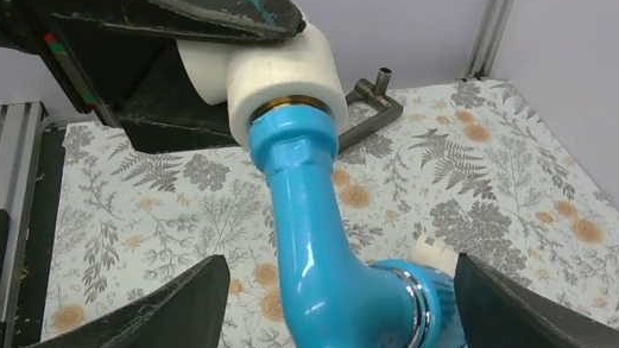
Q1. For an observer way out past the faucet @ <326, 307> and the small white fitting @ <430, 250>, facing the camera, which would be the foreground object, the small white fitting @ <430, 250> or the faucet @ <326, 307>?
A1. The small white fitting

Q2. With x increasing rightward in the image, would sorting the list [the faucet @ <326, 307>, the small white fitting @ <430, 250>] by ascending x leave it unchanged?
A2. Yes

Q3. Is it true or false that the faucet @ <326, 307> lies on the side of the small white fitting @ <430, 250> opposite the right?
A3. True

